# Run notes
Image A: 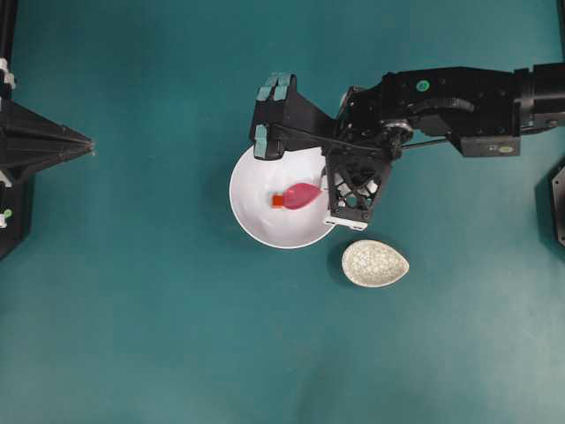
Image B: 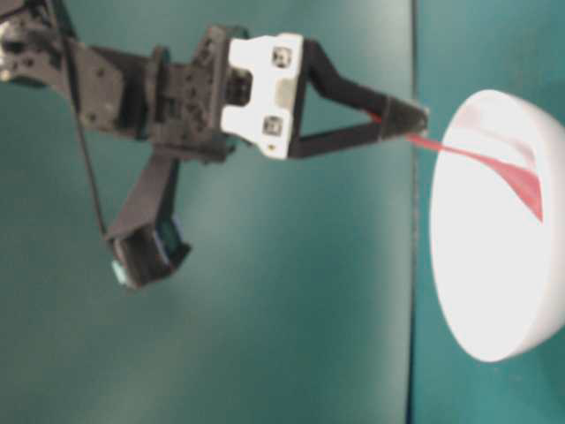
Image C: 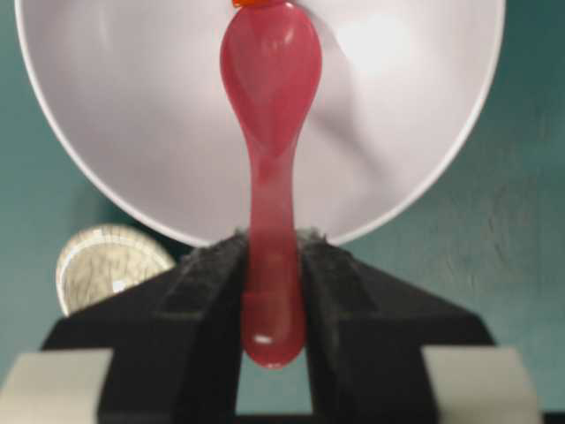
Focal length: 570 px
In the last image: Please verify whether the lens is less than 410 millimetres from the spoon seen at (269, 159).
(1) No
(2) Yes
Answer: (2)
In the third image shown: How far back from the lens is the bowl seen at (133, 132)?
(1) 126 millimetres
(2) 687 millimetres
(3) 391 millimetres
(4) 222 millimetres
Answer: (4)
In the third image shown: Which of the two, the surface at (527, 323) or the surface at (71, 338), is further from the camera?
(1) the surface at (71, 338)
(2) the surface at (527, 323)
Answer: (2)
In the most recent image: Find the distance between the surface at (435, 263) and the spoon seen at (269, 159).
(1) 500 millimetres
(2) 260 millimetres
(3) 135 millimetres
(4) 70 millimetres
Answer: (3)
